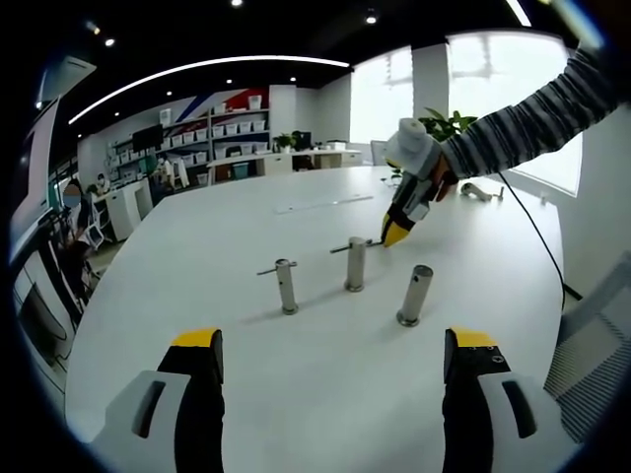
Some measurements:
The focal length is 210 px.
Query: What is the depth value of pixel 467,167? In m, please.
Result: 0.237
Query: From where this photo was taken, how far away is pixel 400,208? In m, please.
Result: 0.318
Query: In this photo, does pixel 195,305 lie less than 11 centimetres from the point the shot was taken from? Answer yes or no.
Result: no
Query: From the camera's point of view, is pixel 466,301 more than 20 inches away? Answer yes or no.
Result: no
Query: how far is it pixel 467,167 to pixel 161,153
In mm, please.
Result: 5537
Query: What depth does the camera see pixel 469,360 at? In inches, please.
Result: 2.6
